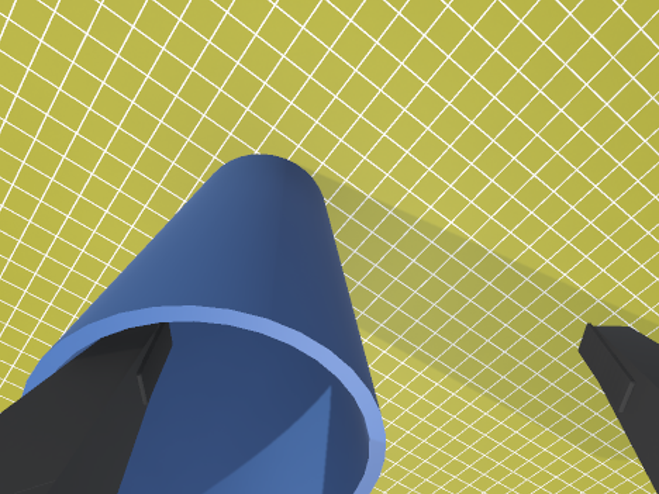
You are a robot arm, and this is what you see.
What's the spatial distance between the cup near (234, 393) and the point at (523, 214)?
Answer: 0.120 metres.
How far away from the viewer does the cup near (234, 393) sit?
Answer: 0.136 metres.
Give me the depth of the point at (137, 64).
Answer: 0.152 metres.
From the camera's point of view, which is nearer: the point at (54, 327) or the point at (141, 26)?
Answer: The point at (141, 26).
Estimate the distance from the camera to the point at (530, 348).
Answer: 0.212 metres.
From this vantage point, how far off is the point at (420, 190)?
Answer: 0.175 metres.
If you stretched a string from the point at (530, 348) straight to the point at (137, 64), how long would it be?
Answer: 0.189 metres.
